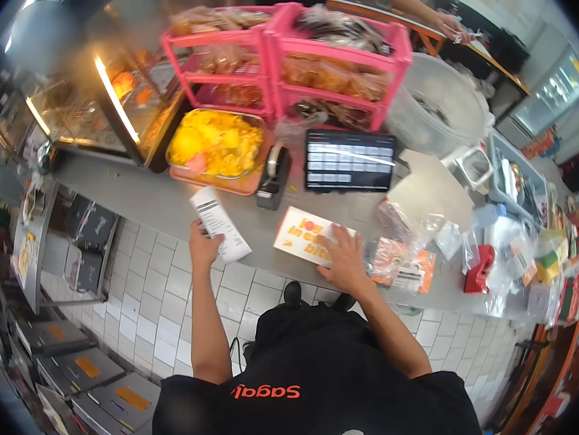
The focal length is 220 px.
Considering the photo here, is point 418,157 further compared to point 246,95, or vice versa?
point 246,95

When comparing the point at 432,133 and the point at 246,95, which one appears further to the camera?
the point at 246,95

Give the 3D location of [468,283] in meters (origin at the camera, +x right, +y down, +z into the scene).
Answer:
(0.567, 0.212, 0.515)

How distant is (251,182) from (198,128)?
0.229 m

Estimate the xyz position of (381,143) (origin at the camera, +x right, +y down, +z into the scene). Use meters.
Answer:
(0.245, -0.195, 0.533)

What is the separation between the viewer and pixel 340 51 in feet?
1.155

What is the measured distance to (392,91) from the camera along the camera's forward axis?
401mm

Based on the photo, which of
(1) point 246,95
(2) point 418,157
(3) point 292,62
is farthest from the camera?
(1) point 246,95

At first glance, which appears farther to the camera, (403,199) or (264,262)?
(264,262)

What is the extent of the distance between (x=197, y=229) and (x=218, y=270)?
3.197 ft

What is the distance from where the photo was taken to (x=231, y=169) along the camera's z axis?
571 millimetres

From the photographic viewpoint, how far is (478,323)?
118.8 cm

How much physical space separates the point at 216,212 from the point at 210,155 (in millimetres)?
155

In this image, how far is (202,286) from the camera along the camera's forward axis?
0.447 metres

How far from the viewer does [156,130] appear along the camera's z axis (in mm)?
540

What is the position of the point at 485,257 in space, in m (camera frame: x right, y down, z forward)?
(0.594, 0.125, 0.470)

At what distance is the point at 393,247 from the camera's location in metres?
0.505

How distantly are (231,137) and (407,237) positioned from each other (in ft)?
1.704

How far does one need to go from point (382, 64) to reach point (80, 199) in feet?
5.439

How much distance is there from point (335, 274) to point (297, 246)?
0.122 meters

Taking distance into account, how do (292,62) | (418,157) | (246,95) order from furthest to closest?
(246,95), (418,157), (292,62)

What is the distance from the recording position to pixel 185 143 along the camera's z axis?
1.922ft

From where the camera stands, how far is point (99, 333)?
1375 millimetres
